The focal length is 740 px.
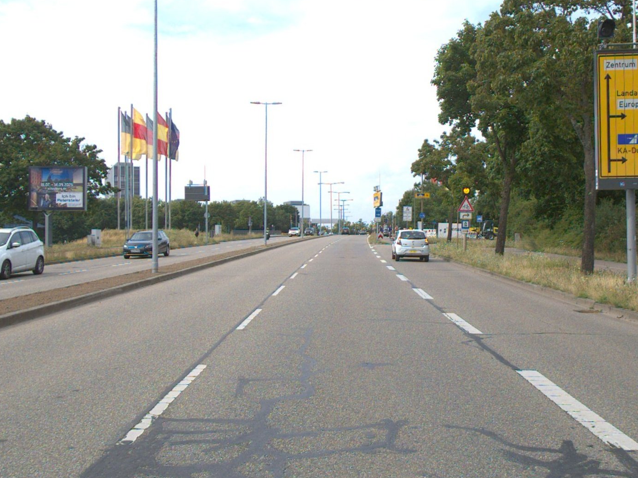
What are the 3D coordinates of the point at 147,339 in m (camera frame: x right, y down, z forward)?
(-2.40, 1.34, 10.50)

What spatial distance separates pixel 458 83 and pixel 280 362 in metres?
25.1

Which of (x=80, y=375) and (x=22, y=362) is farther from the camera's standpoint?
(x=22, y=362)

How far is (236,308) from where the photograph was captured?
14.7 metres

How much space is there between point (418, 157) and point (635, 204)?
21.9 metres

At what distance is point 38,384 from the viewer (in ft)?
24.7

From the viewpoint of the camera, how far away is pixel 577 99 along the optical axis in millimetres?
22702

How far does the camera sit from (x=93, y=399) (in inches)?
273

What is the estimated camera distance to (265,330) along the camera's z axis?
457 inches

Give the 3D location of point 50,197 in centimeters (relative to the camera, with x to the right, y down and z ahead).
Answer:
(-1787, -266, 5015)

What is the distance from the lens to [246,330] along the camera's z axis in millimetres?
11551

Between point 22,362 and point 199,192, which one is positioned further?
point 199,192

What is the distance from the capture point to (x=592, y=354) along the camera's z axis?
31.1 feet

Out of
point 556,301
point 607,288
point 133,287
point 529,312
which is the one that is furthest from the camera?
point 133,287

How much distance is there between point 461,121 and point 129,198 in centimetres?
4655

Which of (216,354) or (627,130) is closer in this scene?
(216,354)

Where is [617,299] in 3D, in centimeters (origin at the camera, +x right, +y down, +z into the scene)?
(594, 116, 1461)

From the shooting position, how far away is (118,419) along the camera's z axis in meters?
6.22

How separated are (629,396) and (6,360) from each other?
6916mm

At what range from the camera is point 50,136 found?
7621 cm

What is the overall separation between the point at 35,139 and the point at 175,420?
73.6 metres

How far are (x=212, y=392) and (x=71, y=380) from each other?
63.2 inches

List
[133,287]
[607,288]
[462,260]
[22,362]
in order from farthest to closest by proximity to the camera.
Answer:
[462,260]
[133,287]
[607,288]
[22,362]
